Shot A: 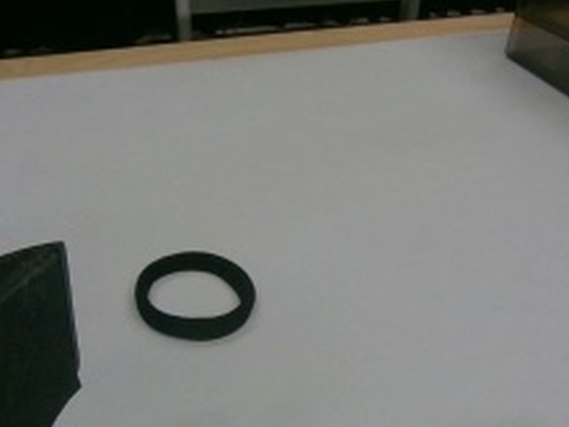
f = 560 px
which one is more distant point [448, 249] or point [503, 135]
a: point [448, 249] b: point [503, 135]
b
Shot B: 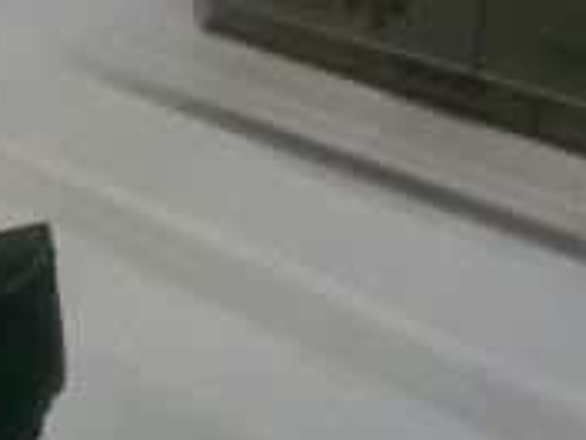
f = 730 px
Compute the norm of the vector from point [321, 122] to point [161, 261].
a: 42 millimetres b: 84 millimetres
b
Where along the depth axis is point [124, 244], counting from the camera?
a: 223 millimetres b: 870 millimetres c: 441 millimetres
a
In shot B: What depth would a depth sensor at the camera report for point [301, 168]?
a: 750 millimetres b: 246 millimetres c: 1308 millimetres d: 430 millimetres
b
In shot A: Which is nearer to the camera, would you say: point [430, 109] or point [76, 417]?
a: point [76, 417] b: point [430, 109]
a
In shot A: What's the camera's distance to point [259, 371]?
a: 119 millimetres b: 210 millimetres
b
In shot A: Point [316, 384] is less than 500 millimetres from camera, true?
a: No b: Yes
b
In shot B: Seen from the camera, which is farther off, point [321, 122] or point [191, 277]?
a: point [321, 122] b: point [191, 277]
a
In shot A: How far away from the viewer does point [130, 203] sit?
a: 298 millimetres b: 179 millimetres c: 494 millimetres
a
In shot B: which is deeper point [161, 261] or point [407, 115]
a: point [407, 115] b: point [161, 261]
a
